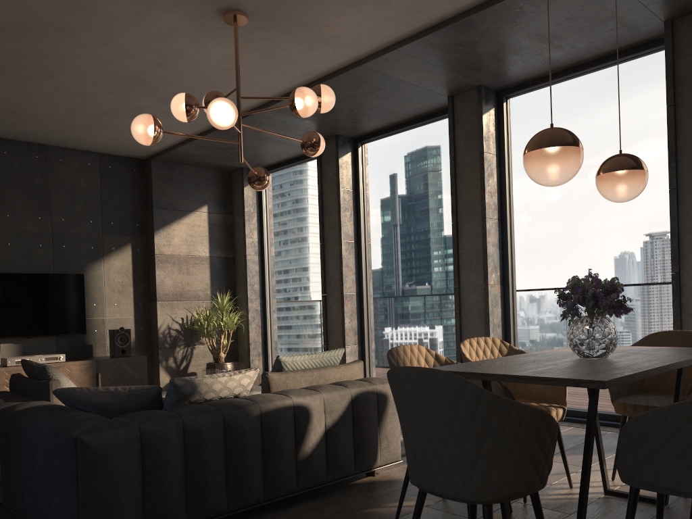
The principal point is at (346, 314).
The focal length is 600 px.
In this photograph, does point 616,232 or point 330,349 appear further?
point 330,349

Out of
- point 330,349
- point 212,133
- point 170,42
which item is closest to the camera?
point 170,42

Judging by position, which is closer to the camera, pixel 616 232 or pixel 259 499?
pixel 259 499

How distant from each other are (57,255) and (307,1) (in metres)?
4.59

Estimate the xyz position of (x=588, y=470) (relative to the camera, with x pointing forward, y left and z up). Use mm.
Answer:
(2264, -919, -593)

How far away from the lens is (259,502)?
2.97m

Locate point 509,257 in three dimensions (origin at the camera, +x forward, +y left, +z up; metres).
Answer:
(5.54, -1.52, 0.52)

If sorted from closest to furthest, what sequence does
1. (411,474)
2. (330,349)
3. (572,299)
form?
(411,474) → (572,299) → (330,349)

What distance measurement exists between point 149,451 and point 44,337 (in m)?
5.06

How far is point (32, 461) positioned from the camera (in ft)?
8.91

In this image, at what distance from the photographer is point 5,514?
319 cm

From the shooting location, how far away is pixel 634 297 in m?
4.78

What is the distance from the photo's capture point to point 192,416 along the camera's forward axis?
2737 mm

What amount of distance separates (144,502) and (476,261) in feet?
12.6

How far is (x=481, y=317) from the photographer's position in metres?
5.50

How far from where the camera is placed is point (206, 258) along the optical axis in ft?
26.6

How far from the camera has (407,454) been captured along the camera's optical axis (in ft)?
6.95

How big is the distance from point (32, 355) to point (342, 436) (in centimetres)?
465

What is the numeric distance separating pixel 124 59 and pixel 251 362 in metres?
4.41

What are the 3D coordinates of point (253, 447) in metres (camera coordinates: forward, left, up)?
(2.92, 0.45, -0.65)

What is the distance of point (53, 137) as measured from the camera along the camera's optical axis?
6.67 m

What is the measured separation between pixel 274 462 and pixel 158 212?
5.47 metres

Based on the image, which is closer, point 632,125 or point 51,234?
point 632,125
